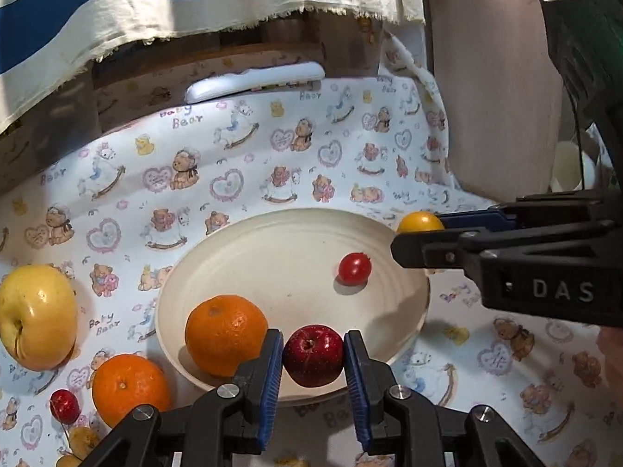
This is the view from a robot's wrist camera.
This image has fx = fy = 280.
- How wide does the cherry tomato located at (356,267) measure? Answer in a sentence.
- The width of the cherry tomato located at (356,267) is 25 mm.
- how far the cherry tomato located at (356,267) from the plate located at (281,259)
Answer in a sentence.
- From the cherry tomato located at (356,267) to the plate located at (281,259) it is 71 mm.
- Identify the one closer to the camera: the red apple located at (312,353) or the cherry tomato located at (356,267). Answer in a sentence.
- In the depth comparison of the red apple located at (312,353) and the cherry tomato located at (356,267), the closer one is the red apple.
